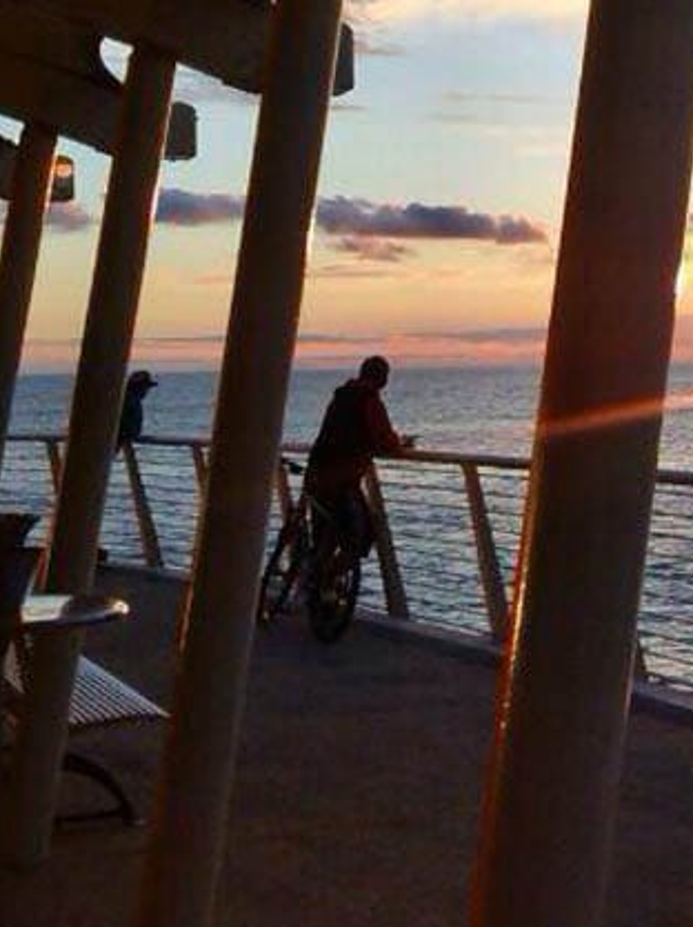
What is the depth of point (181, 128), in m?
6.941
